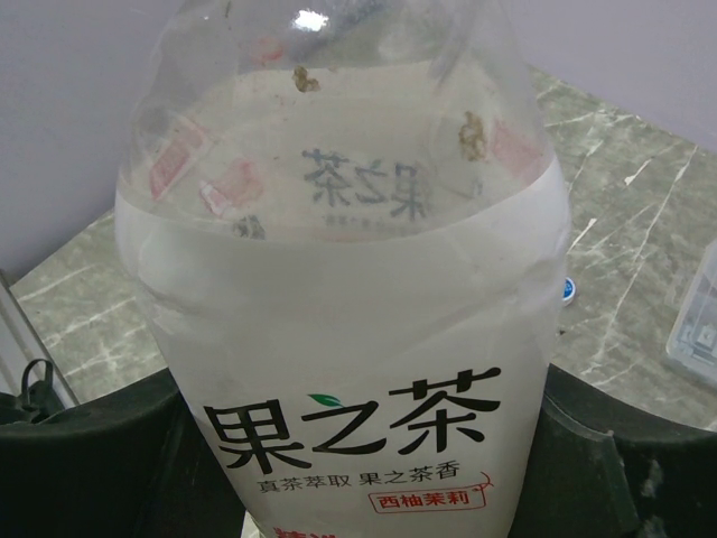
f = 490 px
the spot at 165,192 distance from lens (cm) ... 7.0
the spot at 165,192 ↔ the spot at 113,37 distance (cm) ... 65.2
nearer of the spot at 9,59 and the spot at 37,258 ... spot at 9,59
